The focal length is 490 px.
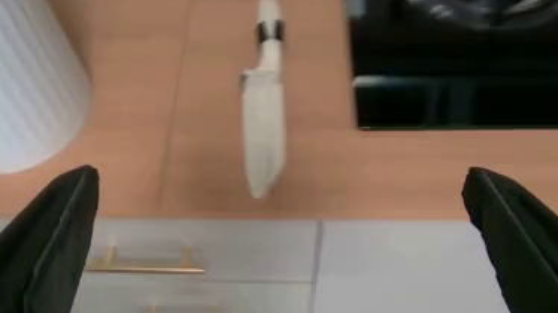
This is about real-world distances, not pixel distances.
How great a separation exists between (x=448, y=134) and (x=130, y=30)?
0.353m

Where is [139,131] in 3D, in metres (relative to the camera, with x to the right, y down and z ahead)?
(-0.141, -0.024, 0.487)

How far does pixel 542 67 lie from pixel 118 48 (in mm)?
440

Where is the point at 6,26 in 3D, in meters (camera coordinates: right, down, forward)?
(-0.231, -0.111, 0.407)

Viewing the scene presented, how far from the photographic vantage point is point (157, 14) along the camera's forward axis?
0.547m

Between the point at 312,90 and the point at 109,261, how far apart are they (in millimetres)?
294

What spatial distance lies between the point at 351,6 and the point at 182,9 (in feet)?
0.608

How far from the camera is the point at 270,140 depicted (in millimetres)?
465

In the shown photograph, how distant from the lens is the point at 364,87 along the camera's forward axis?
501mm

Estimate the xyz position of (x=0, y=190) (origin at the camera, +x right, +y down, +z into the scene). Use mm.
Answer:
(-260, 31, 438)

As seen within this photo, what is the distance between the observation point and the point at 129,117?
496mm

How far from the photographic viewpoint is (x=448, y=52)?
20.41 inches

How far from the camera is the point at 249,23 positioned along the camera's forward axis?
1.778 feet

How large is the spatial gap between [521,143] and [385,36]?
0.567 ft

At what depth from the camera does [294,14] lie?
0.548m

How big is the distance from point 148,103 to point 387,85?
0.243 m

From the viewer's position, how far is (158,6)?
552mm

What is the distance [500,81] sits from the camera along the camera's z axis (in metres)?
0.503
